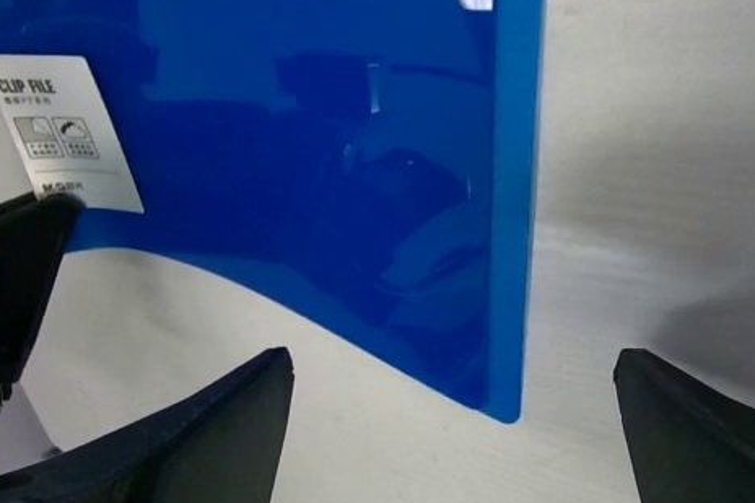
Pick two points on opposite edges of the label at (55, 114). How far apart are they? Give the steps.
True size: about 6.7 cm
Endpoints: (30, 55), (94, 207)
Size in pixels = sqrt((94 - 30)^2 + (207 - 55)^2) = 165 px
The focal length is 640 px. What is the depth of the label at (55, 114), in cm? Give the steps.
Distance = focal length * true size / size in pixels = 640 * 6.7 / 165 = 26.0 cm
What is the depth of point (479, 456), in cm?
21.8
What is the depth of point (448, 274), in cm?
19.0
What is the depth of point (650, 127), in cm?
13.2
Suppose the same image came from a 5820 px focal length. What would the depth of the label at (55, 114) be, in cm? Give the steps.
Distance = focal length * true size / size in pixels = 5820 * 6.7 / 165 = 236.3 cm
